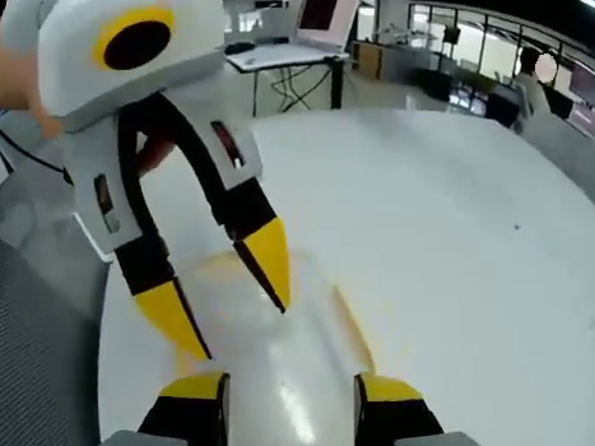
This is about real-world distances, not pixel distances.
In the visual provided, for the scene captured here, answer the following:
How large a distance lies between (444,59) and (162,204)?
199.37 inches

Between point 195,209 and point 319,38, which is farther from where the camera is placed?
point 319,38

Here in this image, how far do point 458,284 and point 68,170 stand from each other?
1.134 feet

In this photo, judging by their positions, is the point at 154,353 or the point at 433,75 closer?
the point at 154,353

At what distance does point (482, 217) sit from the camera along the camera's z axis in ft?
1.164

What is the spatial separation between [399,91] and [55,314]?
15.276 ft

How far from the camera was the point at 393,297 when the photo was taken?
0.827ft

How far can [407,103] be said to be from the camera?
10.752ft

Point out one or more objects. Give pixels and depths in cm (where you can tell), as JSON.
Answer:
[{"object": "laptop", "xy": [328, 5]}, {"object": "yellow latch", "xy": [353, 326], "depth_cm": 22.9}]

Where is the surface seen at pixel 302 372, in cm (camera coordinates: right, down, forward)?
(0.5, 12.2, 19.7)

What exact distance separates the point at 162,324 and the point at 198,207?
27.5 cm

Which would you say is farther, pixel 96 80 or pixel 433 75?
pixel 433 75

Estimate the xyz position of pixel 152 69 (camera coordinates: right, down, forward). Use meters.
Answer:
(-0.054, -0.061, 0.081)

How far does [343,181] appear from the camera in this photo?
404 mm

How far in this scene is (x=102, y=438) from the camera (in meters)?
0.130

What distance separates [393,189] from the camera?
0.394 m

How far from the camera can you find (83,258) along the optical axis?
0.884 feet

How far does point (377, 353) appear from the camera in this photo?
0.209 metres
